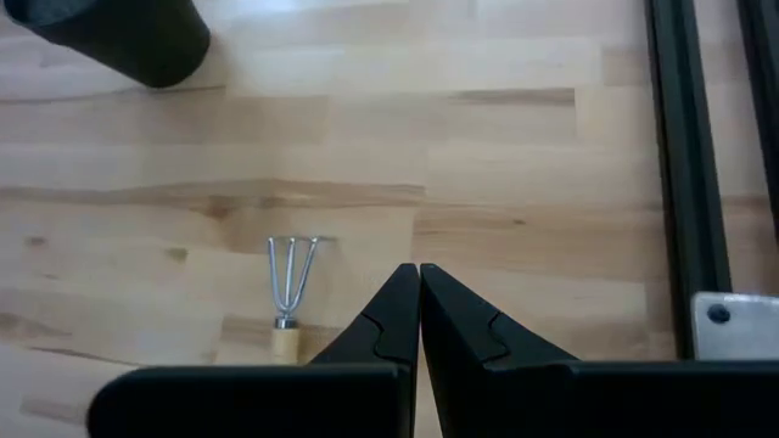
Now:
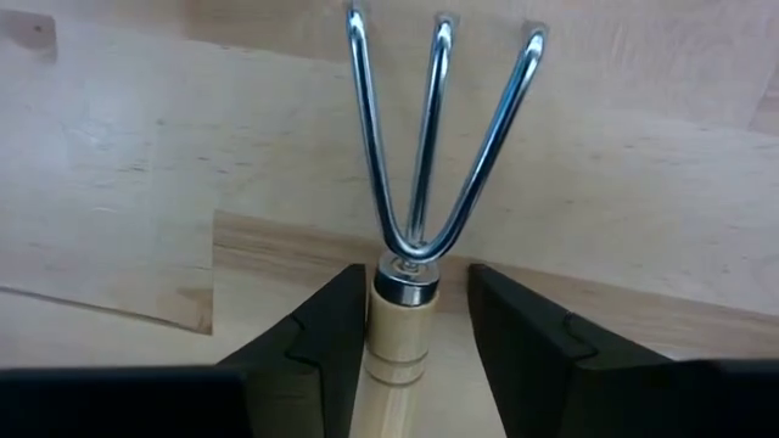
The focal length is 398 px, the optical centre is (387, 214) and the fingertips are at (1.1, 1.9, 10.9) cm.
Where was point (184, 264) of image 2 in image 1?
[207, 338]
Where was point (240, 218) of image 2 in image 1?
[233, 316]
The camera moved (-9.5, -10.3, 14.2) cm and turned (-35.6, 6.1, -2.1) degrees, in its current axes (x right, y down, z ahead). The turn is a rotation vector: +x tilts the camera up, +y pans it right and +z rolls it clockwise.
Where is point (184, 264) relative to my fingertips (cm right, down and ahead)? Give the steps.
Same point in image 1: (207, 338)
Lens distortion: small
With the camera's turn undone = (207, 338) rotated by (35.6, -6.1, 2.1) degrees = (150, 74)
Shift in y = 74 - 264 = -190 px
Pixels from centre = 74 - 214 = -140 px
Depth = (focal length * move down - pixels from centre * move ahead) / shift = (398 * (-10.3) - (-140) * 14.2) / (-190) = (-4099.4 - (-1988)) / (-190) = -2111.4 / (-190) = 11.1 cm
Right of the camera = (x - centre x) * depth / focal length = (184 - 387) * 11.1 / 398 = -5.7 cm
Down from the camera = (y - centre y) * depth / focal length = (264 - 214) * 11.1 / 398 = 1.4 cm
Offset = (right, down, depth) - fingertips = (-5.7, 1.4, 11.1) - (1.1, 1.9, 10.9) = (-6.8, -0.5, 0.2) cm
Between the fingers? no
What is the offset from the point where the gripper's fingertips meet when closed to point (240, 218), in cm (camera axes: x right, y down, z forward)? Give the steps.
Same point in image 1: (233, 316)
Lens distortion: small
With the camera's turn undone = (233, 316) rotated by (35.6, -6.1, 2.1) degrees = (173, 50)
Shift in y = 50 - 218 = -168 px
Pixels from centre = 50 - 214 = -164 px
Depth = (focal length * move down - pixels from centre * move ahead) / shift = (398 * (-10.3) - (-164) * 14.2) / (-168) = (-4099.4 - (-2328.8)) / (-168) = -1770.6 / (-168) = 10.5 cm
Right of the camera = (x - centre x) * depth / focal length = (240 - 387) * 10.5 / 398 = -3.9 cm
Down from the camera = (y - centre y) * depth / focal length = (218 - 214) * 10.5 / 398 = 0.1 cm
Offset = (right, down, depth) - fingertips = (-3.9, 0.1, 10.5) - (1.1, 1.9, 10.9) = (-5.0, -1.8, -0.4) cm
Between the fingers? maybe
